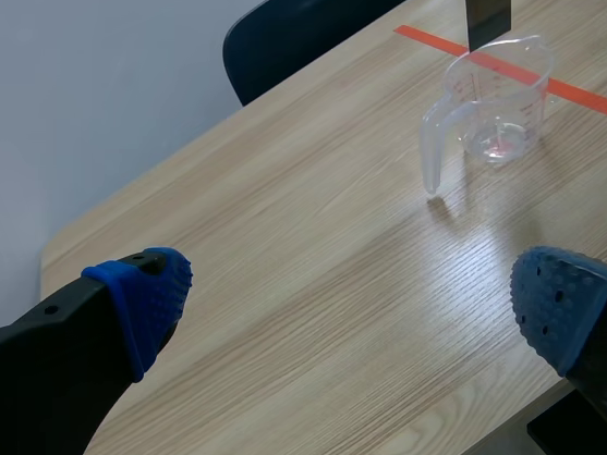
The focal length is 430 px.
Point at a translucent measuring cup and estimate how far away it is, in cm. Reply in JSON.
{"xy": [492, 101], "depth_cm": 35.6}
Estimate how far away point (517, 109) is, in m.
0.363
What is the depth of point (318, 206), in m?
0.483
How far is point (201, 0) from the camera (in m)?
1.002
